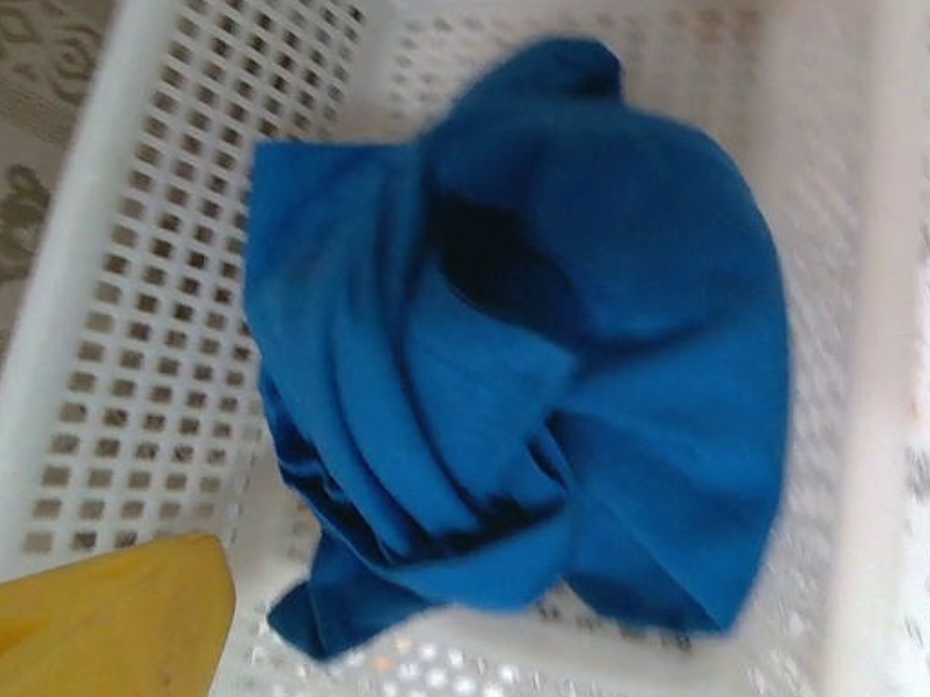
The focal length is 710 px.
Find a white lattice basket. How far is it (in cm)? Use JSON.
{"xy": [308, 0], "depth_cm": 30.0}
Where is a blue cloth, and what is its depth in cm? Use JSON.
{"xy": [517, 310], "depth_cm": 19.8}
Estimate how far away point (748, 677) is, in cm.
24.2
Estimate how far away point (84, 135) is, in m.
0.227
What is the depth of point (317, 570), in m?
0.239
